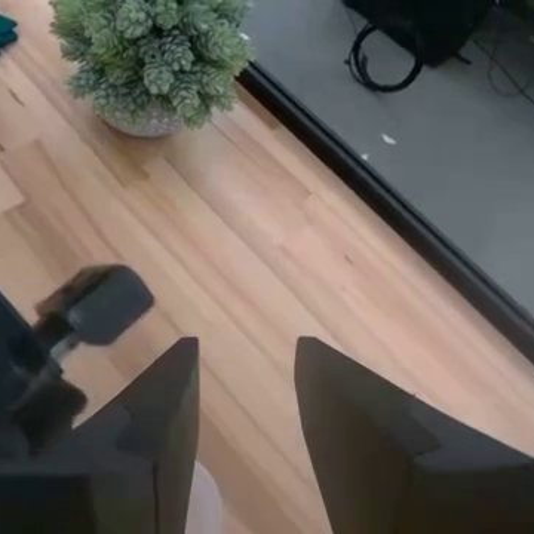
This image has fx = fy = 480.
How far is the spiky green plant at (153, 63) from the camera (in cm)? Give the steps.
Physical span ≈ 12.4 cm
Opposite edges: (79, 63), (246, 63)
Span in pixels = 246 - 79 = 167 px
Depth = focal length * physical span / span in pixels = 480 * 12.4 / 167 = 35.6 cm
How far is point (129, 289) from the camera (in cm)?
19.1
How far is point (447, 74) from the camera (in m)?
2.161
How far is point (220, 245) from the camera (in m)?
0.390
